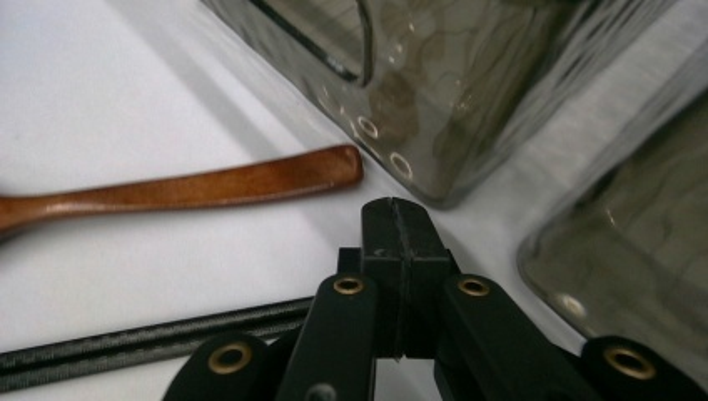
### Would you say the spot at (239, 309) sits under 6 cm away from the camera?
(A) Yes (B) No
(B)

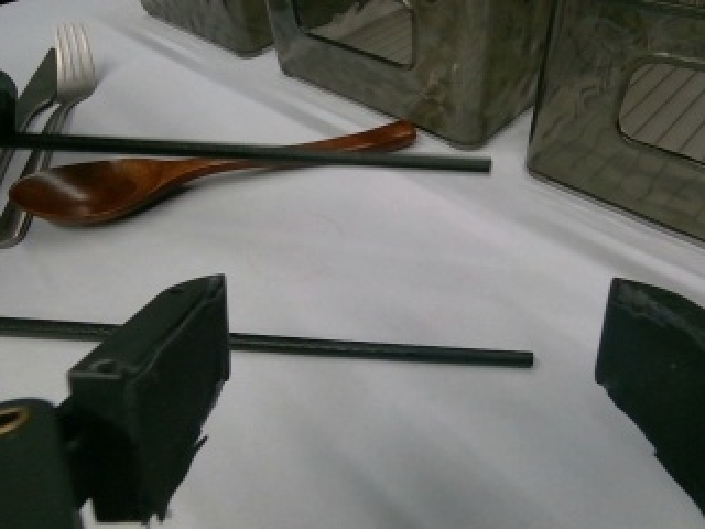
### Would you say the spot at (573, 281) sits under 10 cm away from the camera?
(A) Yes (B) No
(B)

